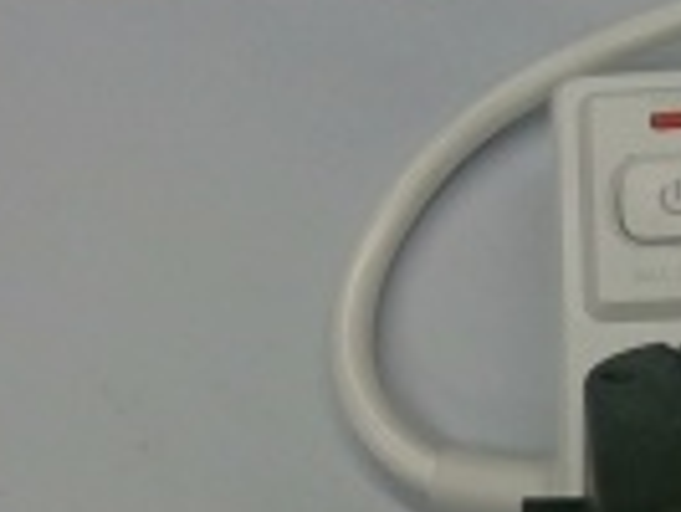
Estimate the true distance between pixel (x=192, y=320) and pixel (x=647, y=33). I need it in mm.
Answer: 94
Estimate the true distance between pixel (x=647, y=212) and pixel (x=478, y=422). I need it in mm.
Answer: 46
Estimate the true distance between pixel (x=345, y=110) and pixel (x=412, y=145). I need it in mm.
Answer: 15
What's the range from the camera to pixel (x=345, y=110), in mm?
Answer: 217
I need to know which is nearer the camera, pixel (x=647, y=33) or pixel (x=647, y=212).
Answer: pixel (x=647, y=212)
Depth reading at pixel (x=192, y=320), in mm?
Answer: 206
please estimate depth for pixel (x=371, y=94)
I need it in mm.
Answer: 217
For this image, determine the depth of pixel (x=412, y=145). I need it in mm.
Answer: 210
